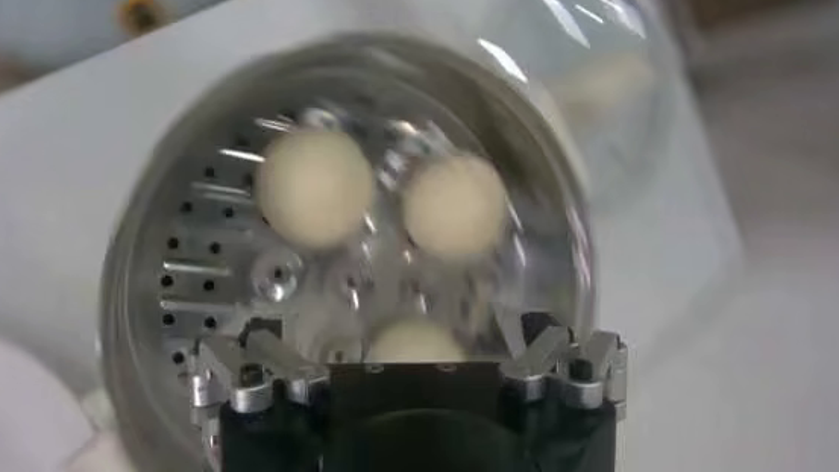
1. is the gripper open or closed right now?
The gripper is open, with its two fingers spread apart.
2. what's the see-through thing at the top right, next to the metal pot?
It looks like a clear, shiny dome-shaped lid.
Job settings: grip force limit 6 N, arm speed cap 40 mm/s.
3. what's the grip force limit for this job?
6 N
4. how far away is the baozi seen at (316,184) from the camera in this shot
29.2 cm
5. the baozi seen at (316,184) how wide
7.2 cm
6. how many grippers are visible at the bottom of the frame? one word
One
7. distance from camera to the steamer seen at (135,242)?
28.0 cm
